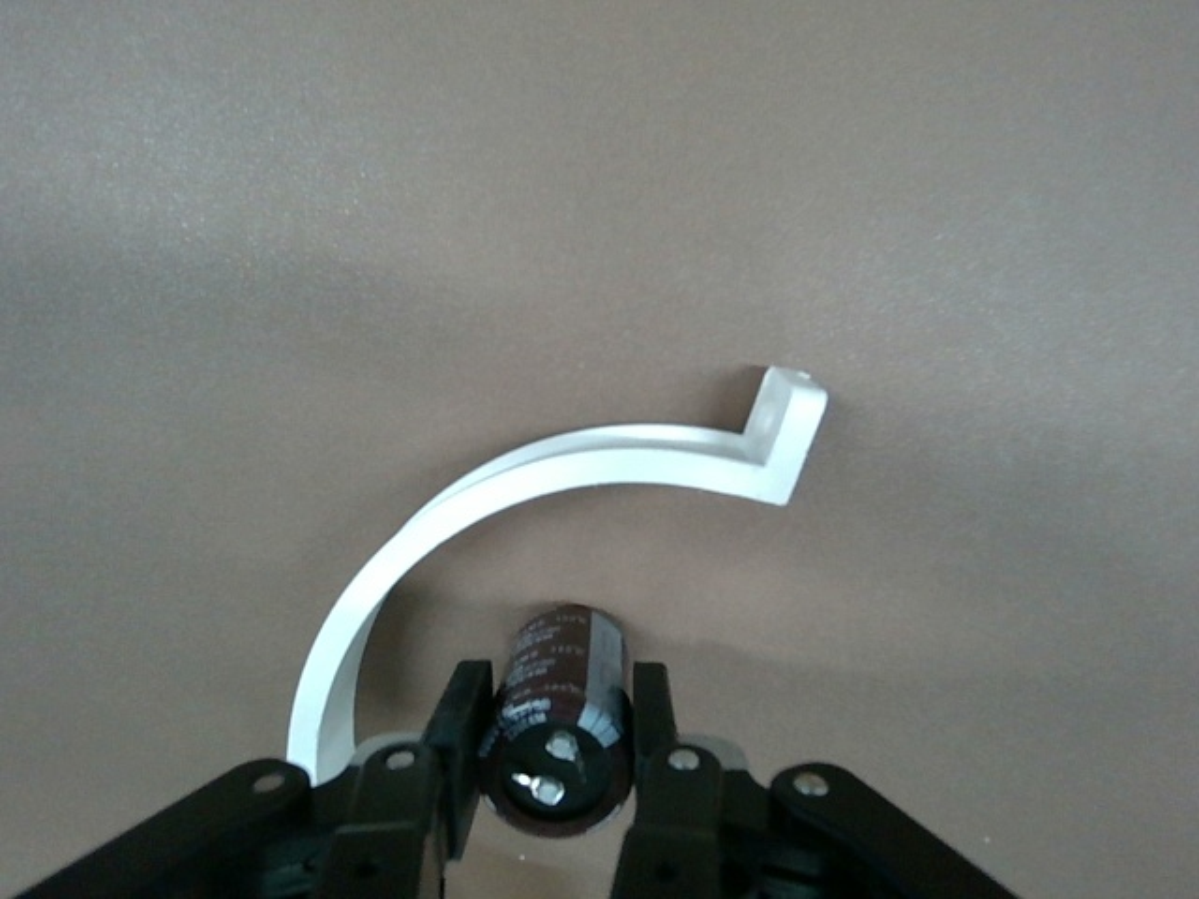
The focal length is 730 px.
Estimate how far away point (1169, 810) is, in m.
0.187
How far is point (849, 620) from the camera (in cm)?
17.7
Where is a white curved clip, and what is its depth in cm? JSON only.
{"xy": [755, 463], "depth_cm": 14.5}
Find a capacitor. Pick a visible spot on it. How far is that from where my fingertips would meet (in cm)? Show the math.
Where the fingertips would meet: pixel (559, 732), depth ≈ 16.4 cm
Capacitor: pixel (555, 753), depth ≈ 13.3 cm
Ahead = object depth − fingertip depth = 13.3 − 16.4 = -3.1 cm
Right of the fingertips ≈ 0.1 cm
Down from the fingertips ≈ -0.8 cm
Total distance = √(ahead² + right² + down²) = √((-3.1)² + 0.1² + (-0.8)²) = 3.2 cm
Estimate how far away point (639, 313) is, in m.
0.164
